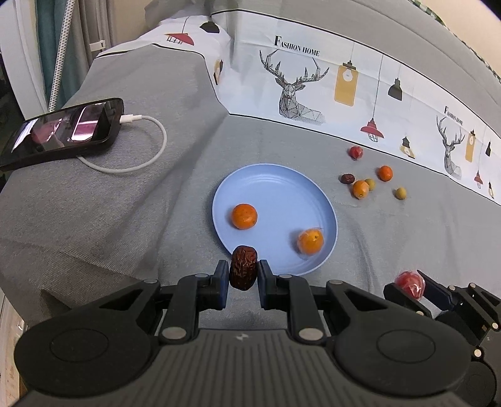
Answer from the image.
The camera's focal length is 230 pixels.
Query: As the camera sees it, on which side, left or right, is the charging phone free to be touched without a sideways swipe also catching the orange at pixel column 244, row 215?
Result: Left.
Query: If you number the objects in this photo along a horizontal line so that the yellow fruit at pixel column 400, row 194 gets a smaller number than the charging phone, do you start counting from the left or right?
Result: Right.
Query: To list the orange at pixel column 244, row 215 ahead of the red fruit at pixel column 411, row 281 when naming things across the image from one edge to the other, which edge, right or left, do you begin at?
Result: Left.
Query: If you cut the picture in two and binned the half without the yellow fruit at pixel column 400, row 194, which half, left or right, did you bin?
Result: Left.
Query: To bring the camera into contact with one of the yellow fruit at pixel column 400, row 194 or the charging phone, which needs less travel?
Result: The charging phone.
